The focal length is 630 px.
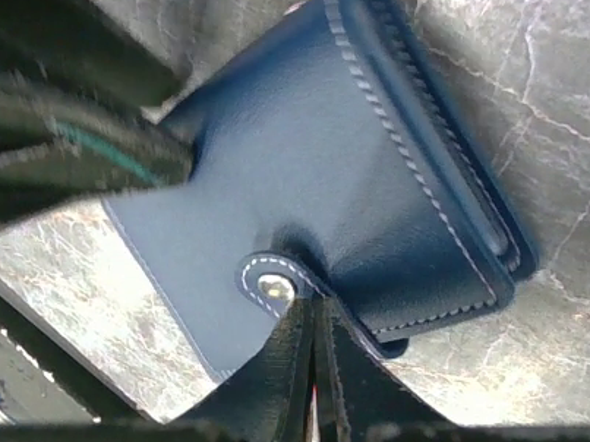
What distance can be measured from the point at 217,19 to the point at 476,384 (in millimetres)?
112

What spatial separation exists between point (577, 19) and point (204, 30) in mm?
90

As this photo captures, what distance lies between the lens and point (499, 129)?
0.419 ft

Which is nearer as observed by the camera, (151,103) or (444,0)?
(444,0)

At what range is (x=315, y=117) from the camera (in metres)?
0.14

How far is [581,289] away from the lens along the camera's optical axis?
0.13 m

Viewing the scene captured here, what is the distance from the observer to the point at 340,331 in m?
0.12

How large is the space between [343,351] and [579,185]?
0.06m

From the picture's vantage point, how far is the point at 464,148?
5.11 inches

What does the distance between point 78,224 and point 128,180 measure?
8.8 centimetres

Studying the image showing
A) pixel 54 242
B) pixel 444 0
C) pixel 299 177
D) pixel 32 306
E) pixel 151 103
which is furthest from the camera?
pixel 32 306

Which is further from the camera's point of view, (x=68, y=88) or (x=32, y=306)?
(x=32, y=306)

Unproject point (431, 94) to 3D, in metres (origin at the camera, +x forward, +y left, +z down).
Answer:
(0.130, -0.028, -0.026)

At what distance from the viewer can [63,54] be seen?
0.15m

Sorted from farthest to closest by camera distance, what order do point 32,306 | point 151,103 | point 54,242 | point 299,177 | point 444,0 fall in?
point 32,306, point 54,242, point 151,103, point 299,177, point 444,0

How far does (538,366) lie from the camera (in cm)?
14.4

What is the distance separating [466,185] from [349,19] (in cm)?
4.0

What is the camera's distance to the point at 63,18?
0.466 feet

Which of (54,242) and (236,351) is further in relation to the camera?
(54,242)

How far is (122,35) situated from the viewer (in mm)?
152

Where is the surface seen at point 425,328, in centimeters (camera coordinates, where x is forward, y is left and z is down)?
(14.1, -3.0, 2.4)

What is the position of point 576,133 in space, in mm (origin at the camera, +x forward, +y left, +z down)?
(119, -54, -17)
